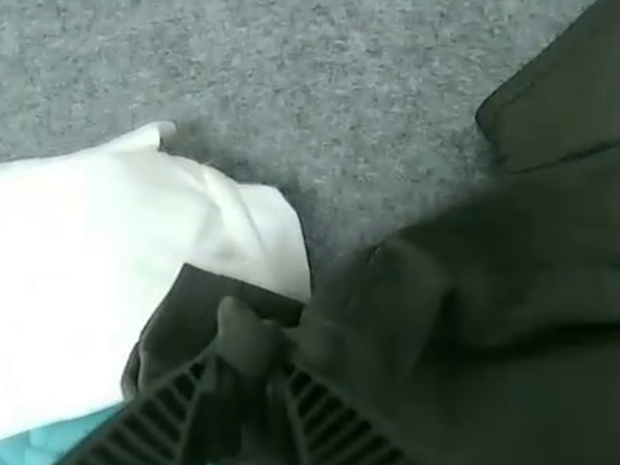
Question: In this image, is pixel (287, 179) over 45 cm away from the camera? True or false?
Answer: false

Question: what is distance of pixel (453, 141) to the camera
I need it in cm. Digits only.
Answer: 27.0

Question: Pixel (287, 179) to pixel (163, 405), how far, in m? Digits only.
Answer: 0.169

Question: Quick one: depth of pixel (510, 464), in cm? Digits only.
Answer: 18.9

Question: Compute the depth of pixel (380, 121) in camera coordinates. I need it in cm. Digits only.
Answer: 27.6

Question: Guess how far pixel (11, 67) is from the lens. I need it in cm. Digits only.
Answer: 30.5

